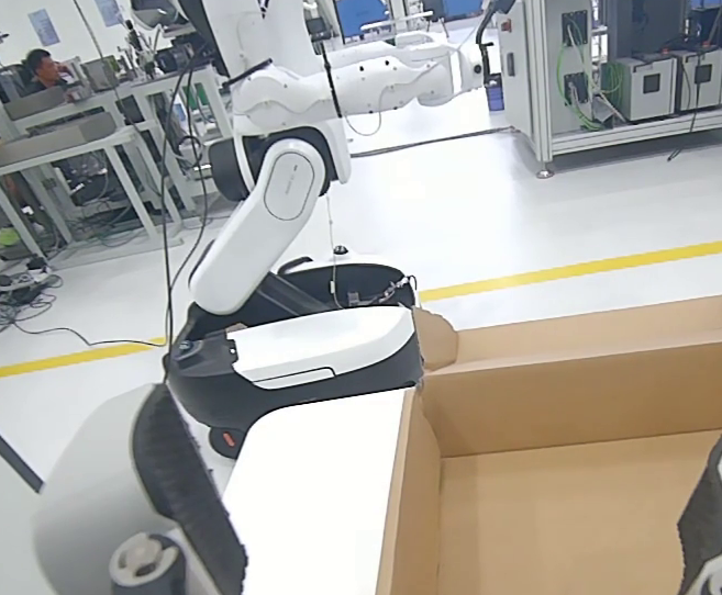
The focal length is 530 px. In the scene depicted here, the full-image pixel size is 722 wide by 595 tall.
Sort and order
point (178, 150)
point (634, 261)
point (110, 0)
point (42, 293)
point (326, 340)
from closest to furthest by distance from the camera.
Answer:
point (326, 340) < point (634, 261) < point (42, 293) < point (178, 150) < point (110, 0)

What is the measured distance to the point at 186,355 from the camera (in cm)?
146.4

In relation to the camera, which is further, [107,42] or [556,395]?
[107,42]

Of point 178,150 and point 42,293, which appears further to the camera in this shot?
point 178,150

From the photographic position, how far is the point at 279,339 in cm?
141.7

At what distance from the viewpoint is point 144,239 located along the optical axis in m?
3.71

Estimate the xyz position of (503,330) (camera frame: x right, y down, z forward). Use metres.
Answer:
(0.162, 0.036, 0.591)

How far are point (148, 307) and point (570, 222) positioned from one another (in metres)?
2.08

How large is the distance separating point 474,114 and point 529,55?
59.09 inches

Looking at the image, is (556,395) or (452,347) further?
(452,347)

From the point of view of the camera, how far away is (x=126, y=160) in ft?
12.99

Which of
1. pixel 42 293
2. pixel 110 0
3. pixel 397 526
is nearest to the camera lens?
pixel 397 526

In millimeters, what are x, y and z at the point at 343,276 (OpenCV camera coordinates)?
(-52, -63, 1694)

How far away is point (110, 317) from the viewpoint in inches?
109.83

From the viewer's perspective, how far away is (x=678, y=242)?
2.08 m

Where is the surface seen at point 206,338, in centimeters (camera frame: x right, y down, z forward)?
(-43.8, 12.0, 157.4)

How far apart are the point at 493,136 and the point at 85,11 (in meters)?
3.50

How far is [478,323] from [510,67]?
6.482 feet

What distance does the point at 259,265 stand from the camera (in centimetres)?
143.0

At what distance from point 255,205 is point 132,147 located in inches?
107.77

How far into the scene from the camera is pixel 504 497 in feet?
1.06

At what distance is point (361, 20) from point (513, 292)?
4.34 metres

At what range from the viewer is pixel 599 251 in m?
2.16
